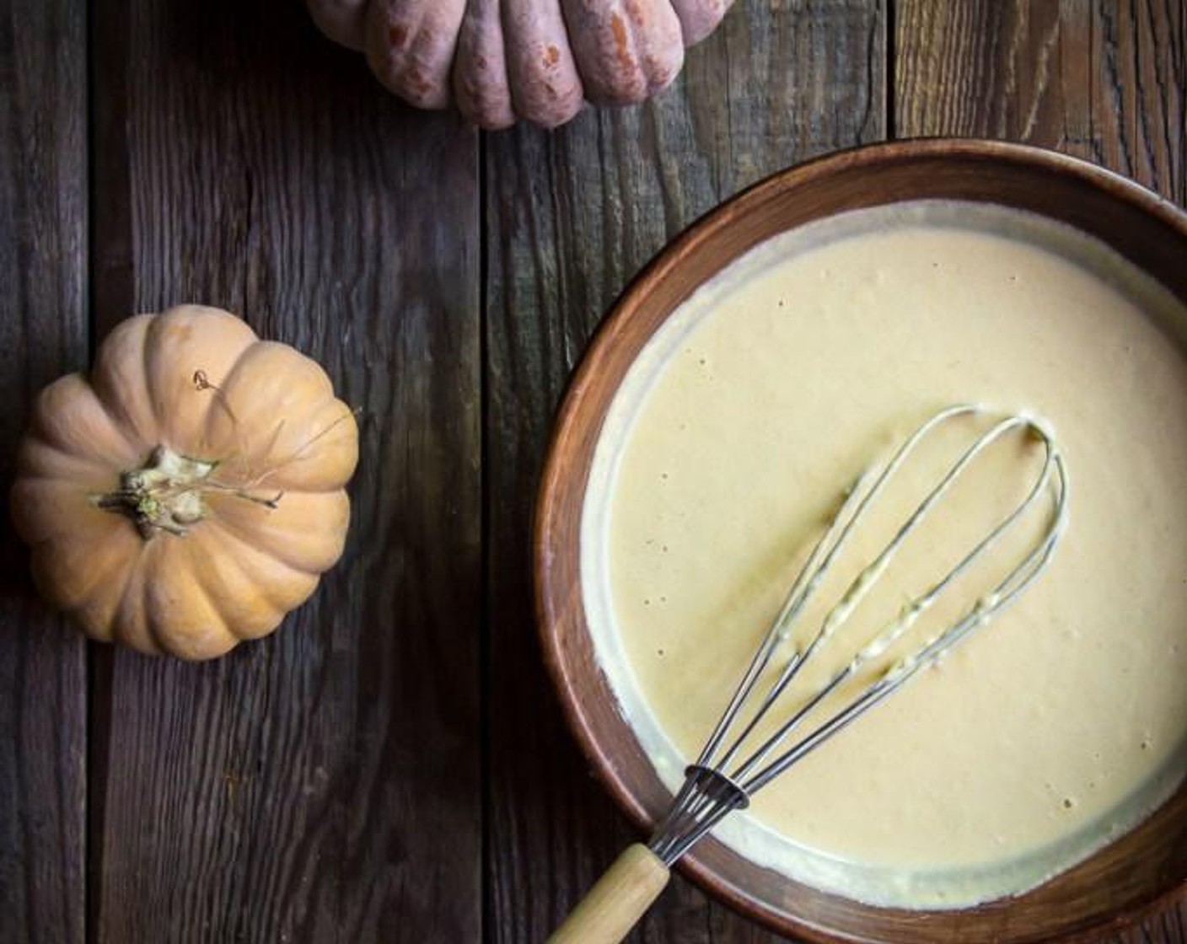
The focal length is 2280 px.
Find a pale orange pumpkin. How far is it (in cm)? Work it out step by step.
Position in the image: (185, 484)
Endpoints: (74, 616), (297, 353)
Apparent span = sqrt((297 - 74)**2 + (616 - 353)**2) = 345 px
True span ~ 9.9 cm
Depth = focal length * true span / apparent span = 2280 * 9.9 / 345 = 65.4 cm
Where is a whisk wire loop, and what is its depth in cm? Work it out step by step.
Position in the image: (856, 505)
Endpoints: (653, 850), (1044, 426)
Apparent span = sqrt((1044 - 653)**2 + (850 - 426)**2) = 577 px
True span ~ 16.4 cm
Depth = focal length * true span / apparent span = 2280 * 16.4 / 577 = 64.8 cm
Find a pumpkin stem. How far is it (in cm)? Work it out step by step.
Position in the image: (170, 493)
Endpoints: (92, 500), (281, 493)
Apparent span = sqrt((281 - 92)**2 + (500 - 493)**2) = 189 px
True span ~ 5.3 cm
Depth = focal length * true span / apparent span = 2280 * 5.3 / 189 = 63.9 cm
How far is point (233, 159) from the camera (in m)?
0.701
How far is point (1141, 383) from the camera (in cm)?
65.3
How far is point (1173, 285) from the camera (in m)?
0.646
